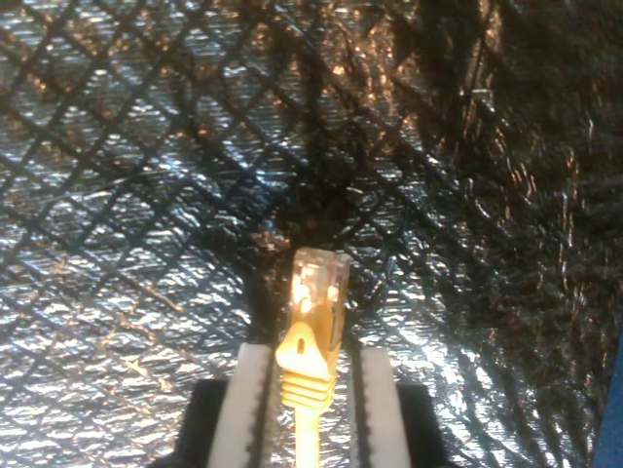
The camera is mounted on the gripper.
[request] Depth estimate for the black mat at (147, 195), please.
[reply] Roughly 121 mm.
